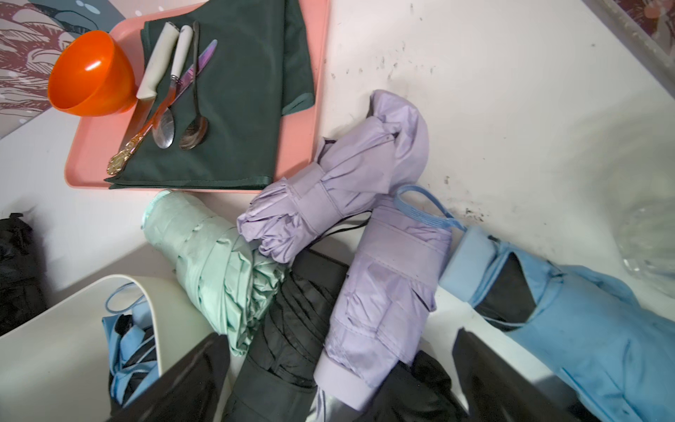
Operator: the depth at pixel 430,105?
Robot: 0.249 m.
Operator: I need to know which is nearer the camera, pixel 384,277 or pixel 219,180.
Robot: Pixel 384,277.
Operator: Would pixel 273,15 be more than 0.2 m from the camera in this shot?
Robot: Yes.
